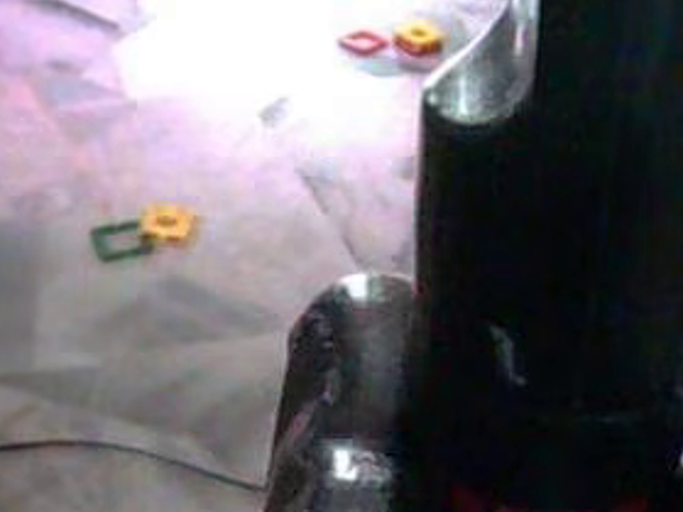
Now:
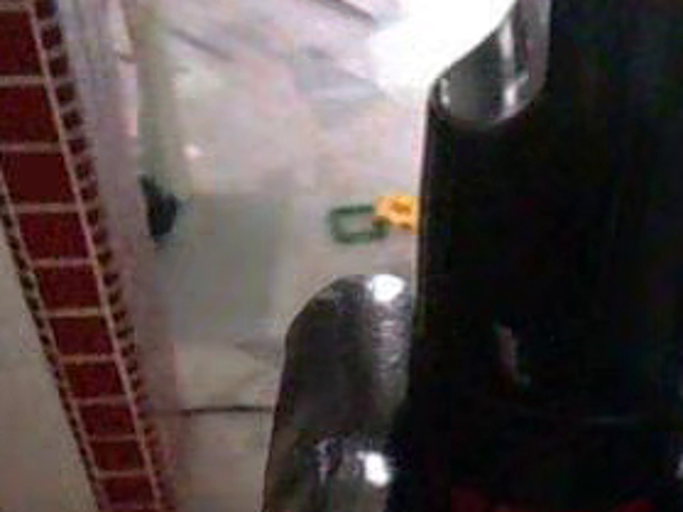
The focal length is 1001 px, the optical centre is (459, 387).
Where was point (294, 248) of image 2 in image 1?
[57, 273]
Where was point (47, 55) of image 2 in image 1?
out of view
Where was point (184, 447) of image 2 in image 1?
out of view
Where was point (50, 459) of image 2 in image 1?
out of view
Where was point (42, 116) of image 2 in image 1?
out of view
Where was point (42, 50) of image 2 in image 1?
out of view
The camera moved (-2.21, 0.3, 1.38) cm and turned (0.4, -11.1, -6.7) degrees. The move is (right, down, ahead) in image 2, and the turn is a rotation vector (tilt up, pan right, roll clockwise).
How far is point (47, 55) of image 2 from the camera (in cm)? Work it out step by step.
In image 1: out of view, so can't triangulate
Depth ≈ 62.7 cm
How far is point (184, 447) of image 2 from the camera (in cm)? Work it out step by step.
In image 1: out of view, so can't triangulate
Depth ≈ 106.6 cm
